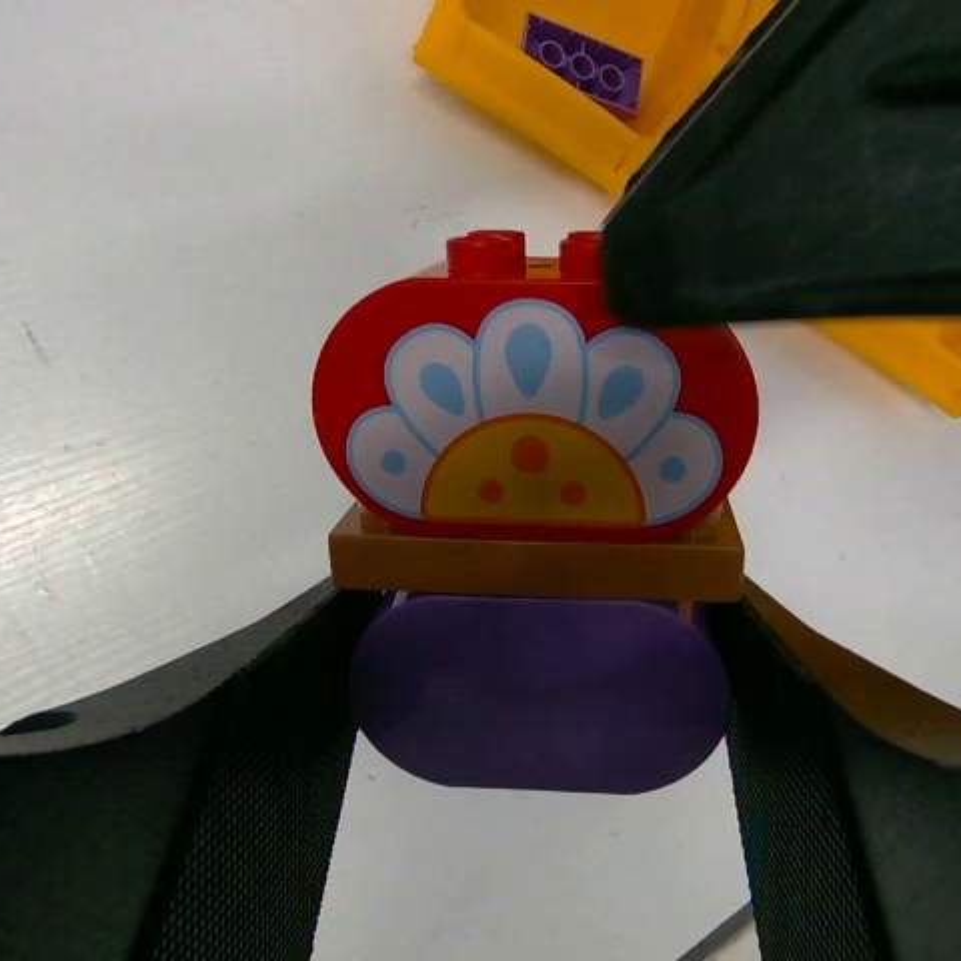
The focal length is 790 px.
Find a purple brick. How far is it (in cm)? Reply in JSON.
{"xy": [597, 69], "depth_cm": 39.4}
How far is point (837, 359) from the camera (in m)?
0.464
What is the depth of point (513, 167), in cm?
38.5
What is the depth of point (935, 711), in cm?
8.1
